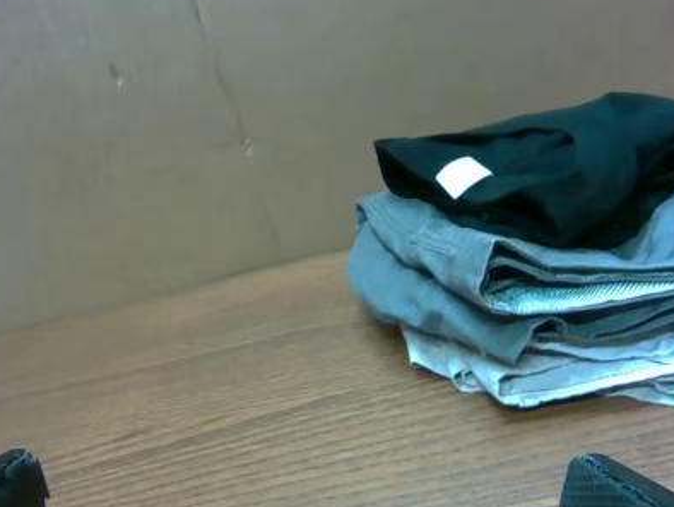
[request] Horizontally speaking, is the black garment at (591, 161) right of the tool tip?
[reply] yes
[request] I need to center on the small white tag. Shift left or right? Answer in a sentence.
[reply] For alignment with the small white tag, the direction of travel is right.
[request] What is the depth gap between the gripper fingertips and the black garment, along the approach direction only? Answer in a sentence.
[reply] Depth-wise, along the approach, the black garment lies in front of the fingers by 28.1 centimetres.
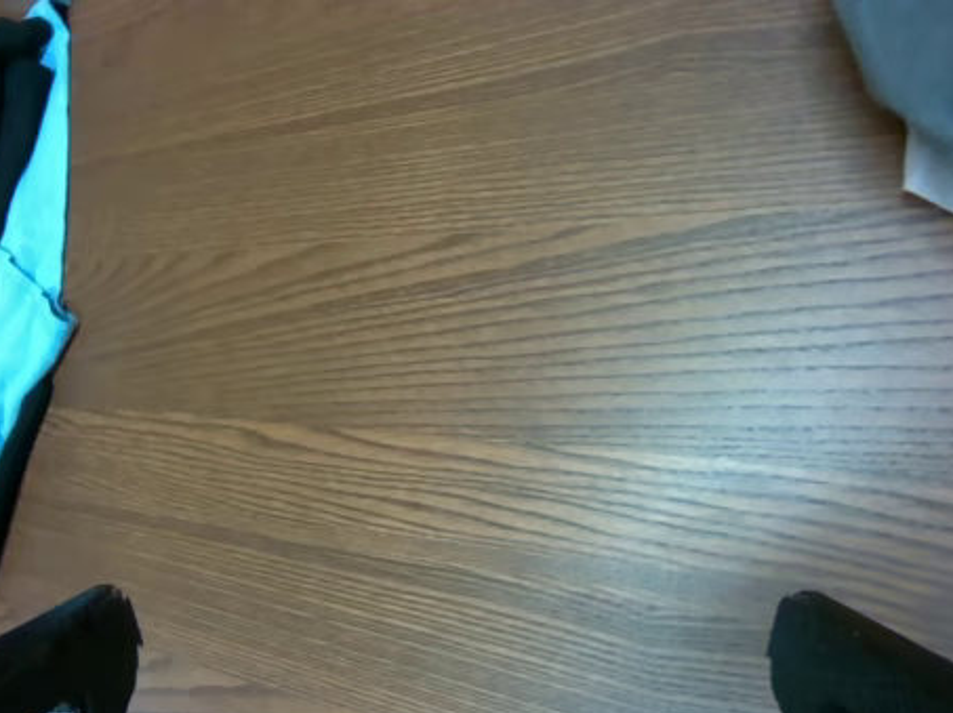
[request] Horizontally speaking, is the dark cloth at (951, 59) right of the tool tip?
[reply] yes
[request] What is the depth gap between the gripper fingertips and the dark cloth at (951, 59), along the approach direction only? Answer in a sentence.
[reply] Depth-wise, along the approach, the dark cloth at (951, 59) lies in front of the fingers by 19.5 centimetres.
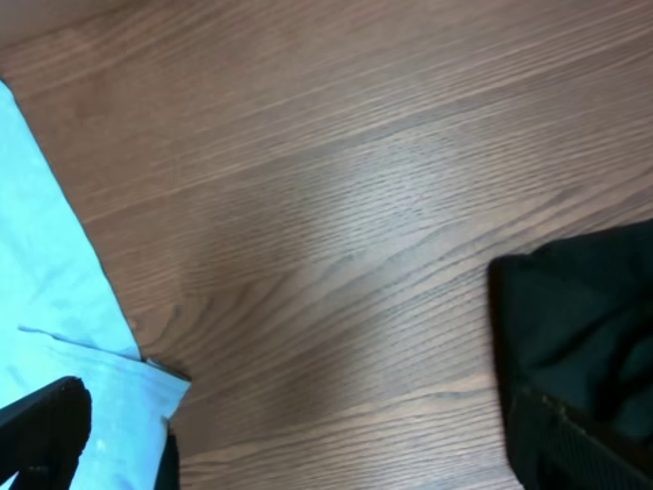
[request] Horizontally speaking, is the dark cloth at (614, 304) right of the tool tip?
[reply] yes
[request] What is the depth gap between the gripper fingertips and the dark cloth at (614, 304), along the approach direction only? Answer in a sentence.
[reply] Depth-wise, along the approach, the dark cloth at (614, 304) lies in front of the fingers by 21.7 centimetres.
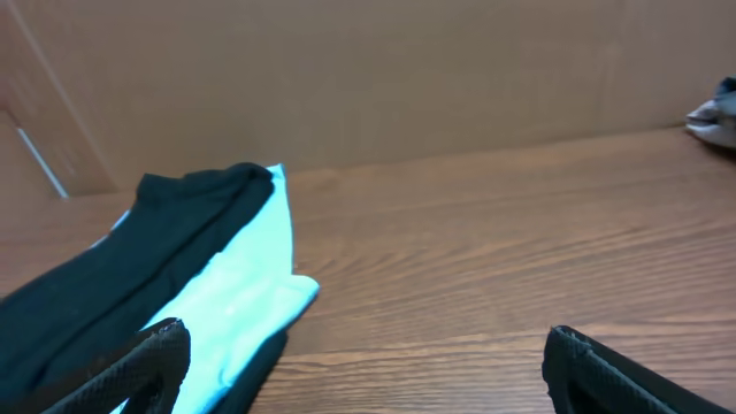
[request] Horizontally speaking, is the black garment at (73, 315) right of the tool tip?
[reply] no
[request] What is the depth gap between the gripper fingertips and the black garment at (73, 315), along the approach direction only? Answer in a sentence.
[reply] Depth-wise, along the approach, the black garment at (73, 315) lies in front of the fingers by 18.3 centimetres.
